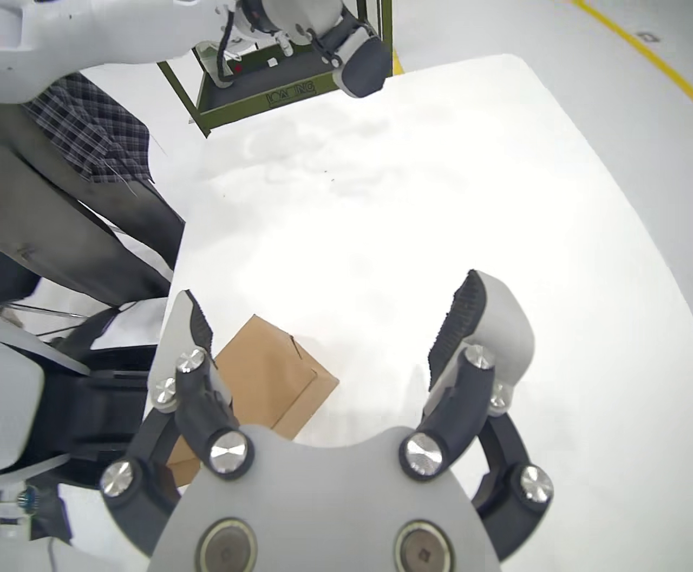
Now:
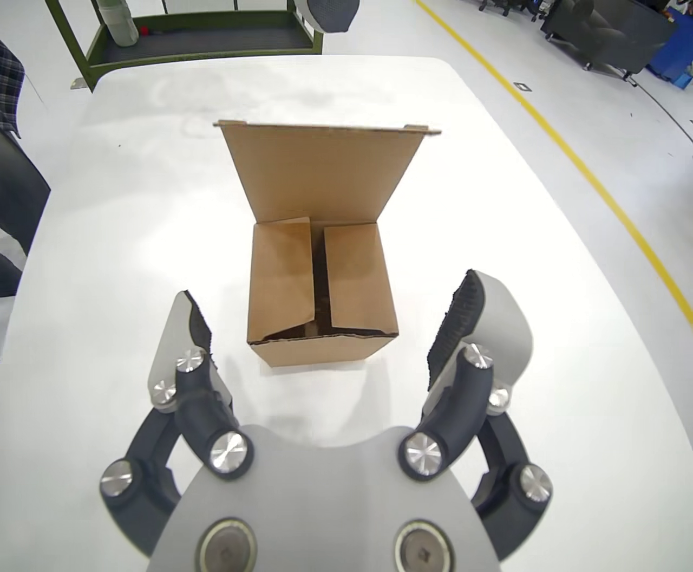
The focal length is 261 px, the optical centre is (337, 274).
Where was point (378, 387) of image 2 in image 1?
[406, 403]
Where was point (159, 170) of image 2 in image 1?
[250, 214]
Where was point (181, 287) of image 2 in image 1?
[264, 308]
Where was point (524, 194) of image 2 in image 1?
[597, 208]
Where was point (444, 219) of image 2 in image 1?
[492, 244]
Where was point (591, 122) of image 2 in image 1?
out of view
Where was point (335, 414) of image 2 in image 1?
[367, 419]
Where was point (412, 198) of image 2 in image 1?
[458, 224]
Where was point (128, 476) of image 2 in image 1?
on the gripper
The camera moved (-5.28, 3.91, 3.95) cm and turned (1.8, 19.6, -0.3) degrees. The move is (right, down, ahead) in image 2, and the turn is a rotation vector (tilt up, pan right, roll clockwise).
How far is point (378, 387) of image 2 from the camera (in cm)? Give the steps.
Match in image 1: (406, 403)
Lens distortion: small
Corrected for the turn = (406, 403) rotated by (-1.8, -19.6, 0.3) degrees = (315, 409)
Shift in x = 315 − 378 = -63 px
Pixels from centre = 315 − 337 = -22 px
Depth = (focal length × move right − pixels from centre × move ahead) ÷ shift = (261 × (-5.28) − (-22) × 3.95) ÷ (-63) = (-1378.08 − (-86.9)) ÷ (-63) = -1291.18 ÷ (-63) = 20.5 cm
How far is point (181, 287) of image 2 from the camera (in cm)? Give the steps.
Match in image 1: (264, 308)
Lens distortion: small
Corrected for the turn = (264, 308) rotated by (-1.8, -19.6, 0.3) degrees = (152, 323)
Shift in y = 323 − 287 = 36 px
Pixels from centre = 323 − 274 = 49 px
Depth = (focal length × move down − pixels from centre × move ahead) ÷ shift = (261 × 3.91 − 49 × 3.95) ÷ 36 = (1020.51 − 193.55) ÷ 36 = 826.96 ÷ 36 = 23.0 cm
